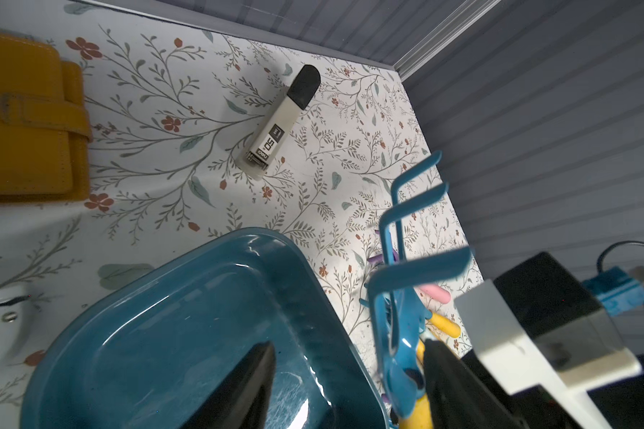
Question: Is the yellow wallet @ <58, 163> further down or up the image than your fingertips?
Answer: Up

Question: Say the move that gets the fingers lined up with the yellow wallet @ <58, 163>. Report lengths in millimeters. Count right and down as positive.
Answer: [-186, -46]

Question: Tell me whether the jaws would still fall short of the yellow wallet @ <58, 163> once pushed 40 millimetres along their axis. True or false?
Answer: True

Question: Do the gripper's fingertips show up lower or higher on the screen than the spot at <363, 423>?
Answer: Higher

